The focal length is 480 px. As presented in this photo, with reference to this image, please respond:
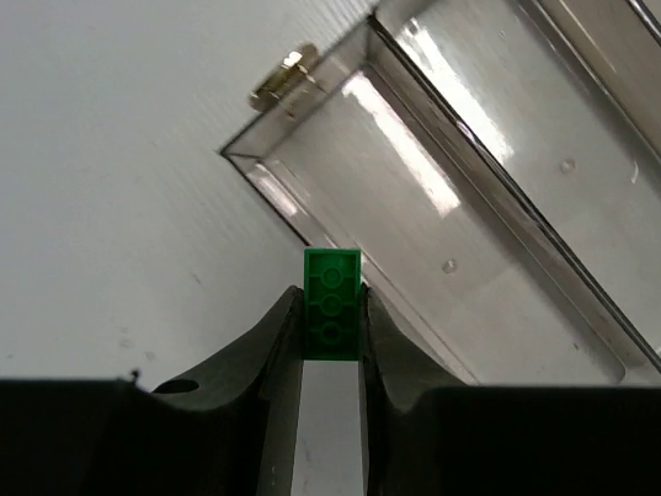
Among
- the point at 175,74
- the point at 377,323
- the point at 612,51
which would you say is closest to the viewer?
the point at 377,323

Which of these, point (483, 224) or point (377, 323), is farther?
point (483, 224)

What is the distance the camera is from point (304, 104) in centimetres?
22.6

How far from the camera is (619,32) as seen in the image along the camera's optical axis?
0.648 ft

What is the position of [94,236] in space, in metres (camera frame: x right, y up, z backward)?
(-0.128, 0.006, -0.267)

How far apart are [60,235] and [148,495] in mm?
268

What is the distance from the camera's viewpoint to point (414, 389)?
0.033 metres

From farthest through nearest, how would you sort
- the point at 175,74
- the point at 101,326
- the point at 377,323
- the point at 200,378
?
1. the point at 101,326
2. the point at 175,74
3. the point at 377,323
4. the point at 200,378

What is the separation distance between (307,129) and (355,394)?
14.7cm

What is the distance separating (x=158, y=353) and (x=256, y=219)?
0.313ft

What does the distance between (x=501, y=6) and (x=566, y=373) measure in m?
0.197

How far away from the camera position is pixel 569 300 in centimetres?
25.3

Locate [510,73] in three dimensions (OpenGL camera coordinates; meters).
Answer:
(0.091, 0.088, -0.238)

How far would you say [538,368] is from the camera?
260 mm

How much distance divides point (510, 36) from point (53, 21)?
0.765 ft

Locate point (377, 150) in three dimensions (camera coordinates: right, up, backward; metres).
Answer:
(0.024, 0.050, -0.249)

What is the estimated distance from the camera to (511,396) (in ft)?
0.107

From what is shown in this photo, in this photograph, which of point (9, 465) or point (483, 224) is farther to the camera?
point (483, 224)

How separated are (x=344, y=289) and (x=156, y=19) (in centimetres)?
19.4

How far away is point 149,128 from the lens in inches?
10.08

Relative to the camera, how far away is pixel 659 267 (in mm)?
247

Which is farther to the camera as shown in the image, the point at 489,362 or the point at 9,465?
the point at 489,362

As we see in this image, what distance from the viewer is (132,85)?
0.253 m
